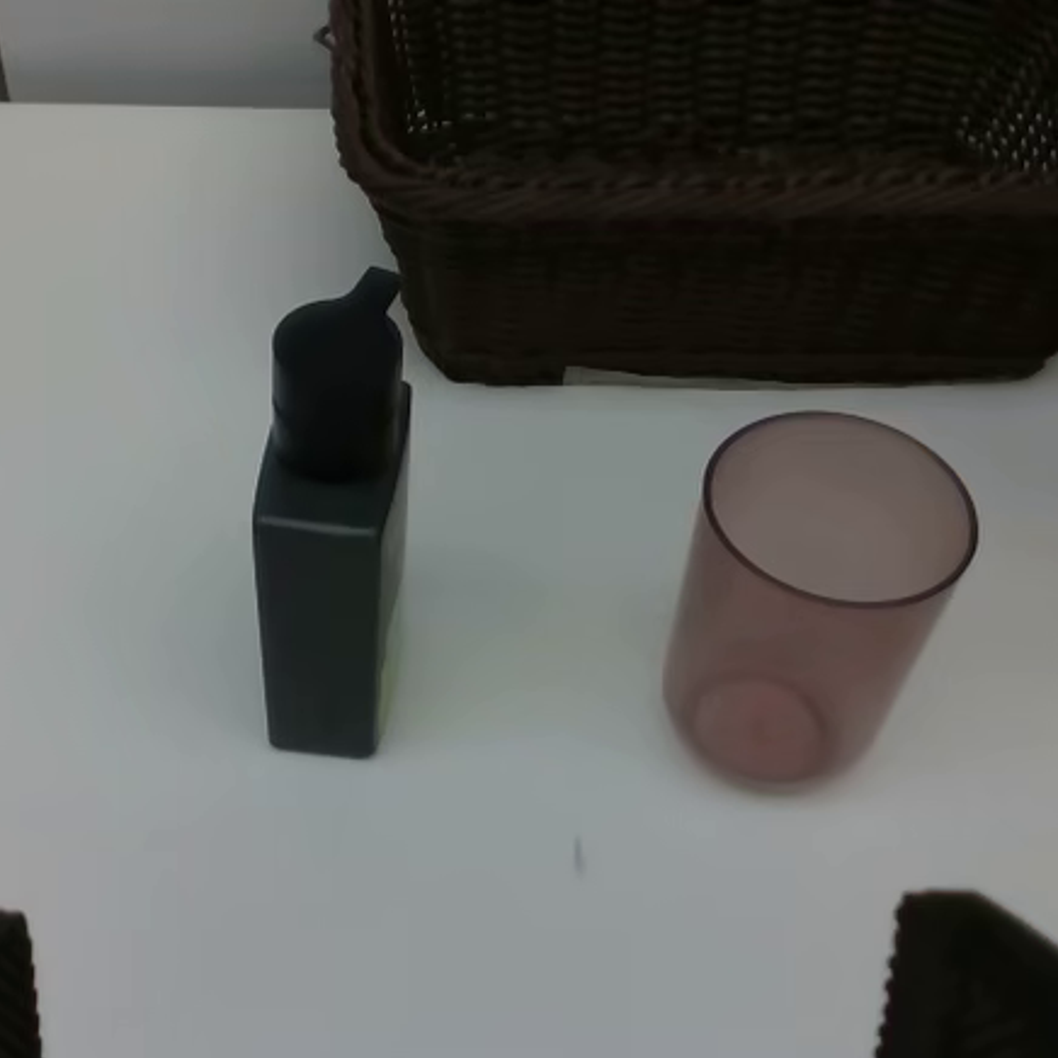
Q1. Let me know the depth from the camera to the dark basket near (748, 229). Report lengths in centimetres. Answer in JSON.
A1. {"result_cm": 47.7}

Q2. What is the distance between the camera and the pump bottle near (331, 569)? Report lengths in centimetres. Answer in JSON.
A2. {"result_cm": 37.2}

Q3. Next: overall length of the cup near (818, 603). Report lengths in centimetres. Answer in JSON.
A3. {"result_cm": 11.0}

